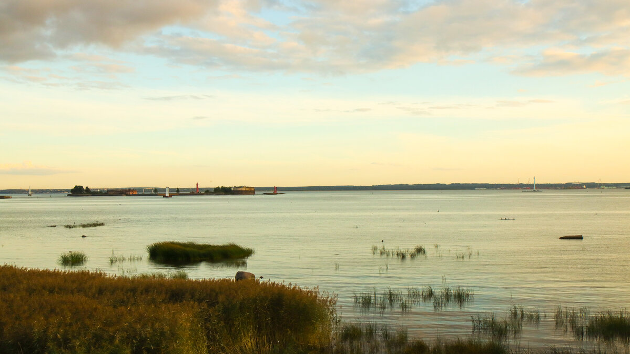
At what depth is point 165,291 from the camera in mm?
14568

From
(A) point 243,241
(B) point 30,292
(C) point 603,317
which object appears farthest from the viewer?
(A) point 243,241

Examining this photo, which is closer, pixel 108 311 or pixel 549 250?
pixel 108 311

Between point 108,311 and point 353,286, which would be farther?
point 353,286

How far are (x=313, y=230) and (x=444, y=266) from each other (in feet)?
116

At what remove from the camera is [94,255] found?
43246mm

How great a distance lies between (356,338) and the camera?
16.3 metres

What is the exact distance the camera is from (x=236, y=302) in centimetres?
1345

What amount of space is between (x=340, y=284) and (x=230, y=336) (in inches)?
612

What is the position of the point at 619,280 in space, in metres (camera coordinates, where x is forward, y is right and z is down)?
(29.96, 16.87, 5.75)

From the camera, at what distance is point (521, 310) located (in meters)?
20.6

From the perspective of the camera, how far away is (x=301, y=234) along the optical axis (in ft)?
207

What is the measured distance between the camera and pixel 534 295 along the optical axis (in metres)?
25.0

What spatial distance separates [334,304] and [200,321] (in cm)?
472

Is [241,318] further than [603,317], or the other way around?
[603,317]

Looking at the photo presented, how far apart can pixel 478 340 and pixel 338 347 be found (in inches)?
164

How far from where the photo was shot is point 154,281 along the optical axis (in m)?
15.8

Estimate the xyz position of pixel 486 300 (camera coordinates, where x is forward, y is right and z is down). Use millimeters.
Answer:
(23699, 7510, 5426)

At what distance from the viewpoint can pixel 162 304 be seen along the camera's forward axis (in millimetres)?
12834

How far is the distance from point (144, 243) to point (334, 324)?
134ft

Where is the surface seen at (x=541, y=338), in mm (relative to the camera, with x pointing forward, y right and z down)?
(17122, 7193, 5120)

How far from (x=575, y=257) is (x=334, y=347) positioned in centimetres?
3242

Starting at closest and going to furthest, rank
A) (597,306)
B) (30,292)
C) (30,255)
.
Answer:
(30,292) → (597,306) → (30,255)
